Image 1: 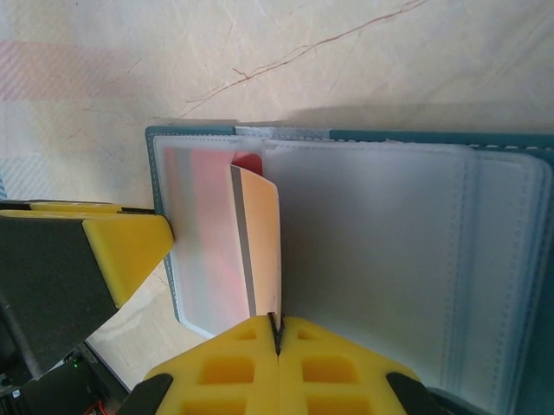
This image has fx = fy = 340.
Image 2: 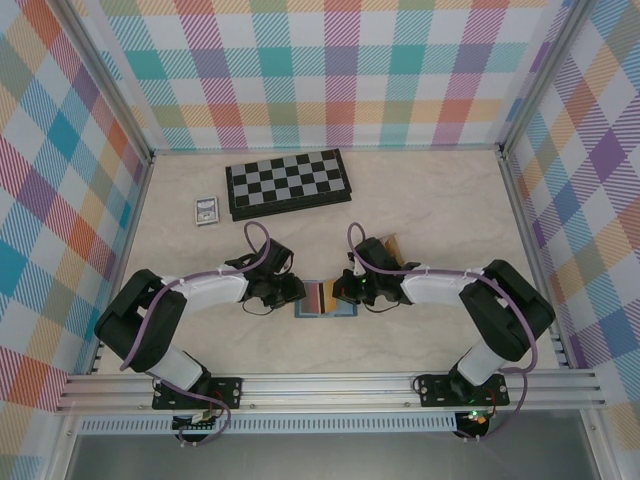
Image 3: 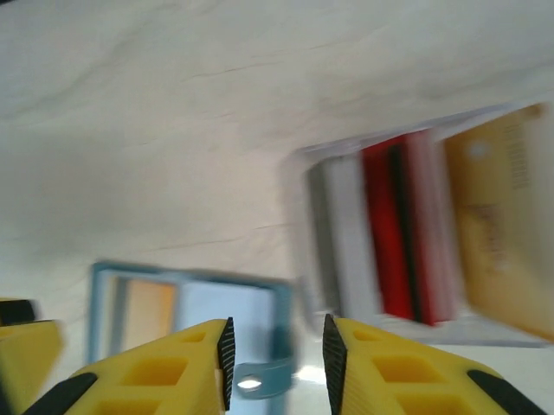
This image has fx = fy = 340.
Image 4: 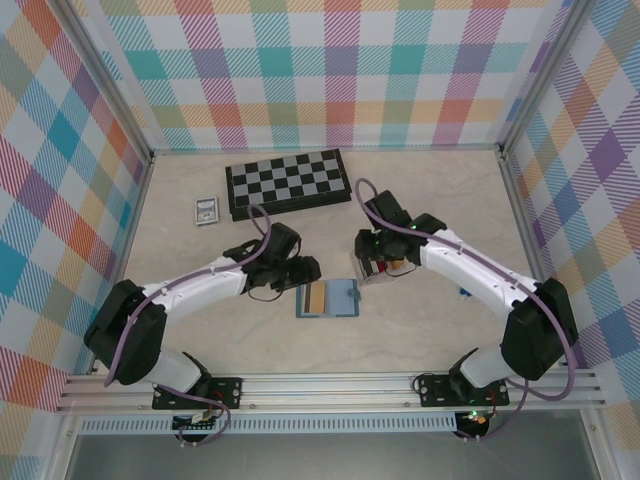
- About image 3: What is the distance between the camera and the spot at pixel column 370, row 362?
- 6.7 cm.
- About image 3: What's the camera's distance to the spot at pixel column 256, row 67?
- 23.4 cm.
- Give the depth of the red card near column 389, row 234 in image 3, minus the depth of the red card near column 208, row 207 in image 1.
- 3.6 cm.
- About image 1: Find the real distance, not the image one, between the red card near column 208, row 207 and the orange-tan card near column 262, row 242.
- 3.3 cm.
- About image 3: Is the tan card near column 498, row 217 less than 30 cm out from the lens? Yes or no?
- Yes.
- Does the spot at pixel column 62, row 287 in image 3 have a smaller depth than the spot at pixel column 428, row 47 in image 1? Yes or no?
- No.
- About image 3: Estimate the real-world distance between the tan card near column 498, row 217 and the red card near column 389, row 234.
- 4.7 cm.
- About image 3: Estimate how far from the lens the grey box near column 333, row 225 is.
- 22.1 cm.
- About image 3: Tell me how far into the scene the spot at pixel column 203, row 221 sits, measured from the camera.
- 24.4 cm.
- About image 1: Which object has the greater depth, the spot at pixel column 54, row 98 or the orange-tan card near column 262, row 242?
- The spot at pixel column 54, row 98.
